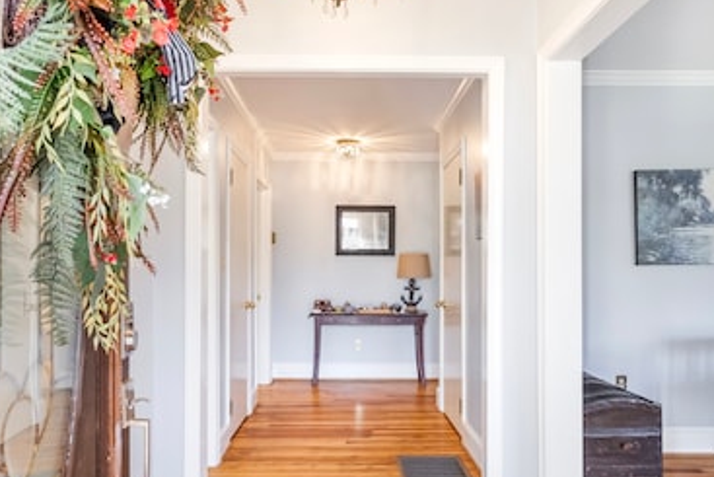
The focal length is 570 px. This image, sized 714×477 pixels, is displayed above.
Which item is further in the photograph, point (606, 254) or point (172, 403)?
point (606, 254)

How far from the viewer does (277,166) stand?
6.18 metres

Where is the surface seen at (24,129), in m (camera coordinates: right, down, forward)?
(-0.33, -0.11, 0.57)

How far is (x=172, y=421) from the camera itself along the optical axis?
2541mm

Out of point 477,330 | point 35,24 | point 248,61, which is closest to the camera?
point 35,24

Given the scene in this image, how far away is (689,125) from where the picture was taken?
12.9 ft

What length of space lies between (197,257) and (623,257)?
111 inches

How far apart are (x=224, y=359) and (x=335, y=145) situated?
8.75 feet

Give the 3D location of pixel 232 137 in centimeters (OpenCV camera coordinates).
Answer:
(-88, -71, 407)

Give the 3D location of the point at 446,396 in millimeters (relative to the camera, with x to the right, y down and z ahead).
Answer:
(742, 1316, 4688)

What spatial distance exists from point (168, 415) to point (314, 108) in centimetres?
271

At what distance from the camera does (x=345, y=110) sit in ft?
14.9

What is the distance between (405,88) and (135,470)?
2.84m

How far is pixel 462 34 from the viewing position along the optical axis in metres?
2.60

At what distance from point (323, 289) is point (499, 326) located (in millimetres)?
3795

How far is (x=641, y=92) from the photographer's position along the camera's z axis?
3.93 metres

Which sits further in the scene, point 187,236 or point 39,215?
point 187,236

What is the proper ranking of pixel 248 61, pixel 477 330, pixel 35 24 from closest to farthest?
pixel 35 24 < pixel 248 61 < pixel 477 330

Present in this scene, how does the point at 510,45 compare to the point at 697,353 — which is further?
the point at 697,353

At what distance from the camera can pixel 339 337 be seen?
612 cm

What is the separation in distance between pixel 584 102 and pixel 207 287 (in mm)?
2750

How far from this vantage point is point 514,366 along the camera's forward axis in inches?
99.5

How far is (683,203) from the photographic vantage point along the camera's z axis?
387 cm
